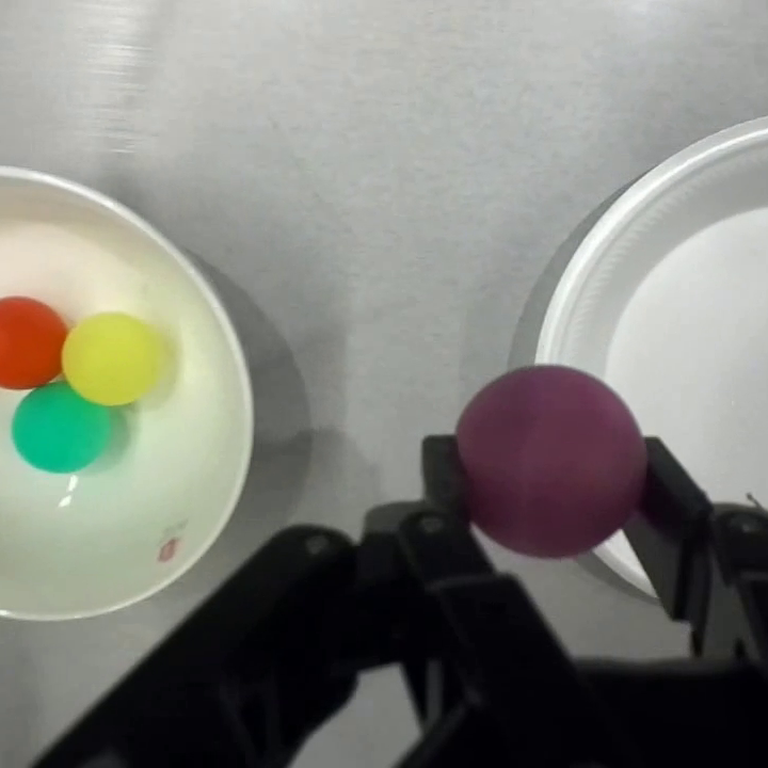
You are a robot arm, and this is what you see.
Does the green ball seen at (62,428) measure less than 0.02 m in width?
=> No.
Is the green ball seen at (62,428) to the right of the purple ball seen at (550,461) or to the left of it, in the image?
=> Left.
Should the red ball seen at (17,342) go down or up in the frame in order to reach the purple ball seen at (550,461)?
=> Down.
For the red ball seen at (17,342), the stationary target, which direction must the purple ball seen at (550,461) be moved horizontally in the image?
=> Left.
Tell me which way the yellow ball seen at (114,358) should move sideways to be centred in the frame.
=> Right.
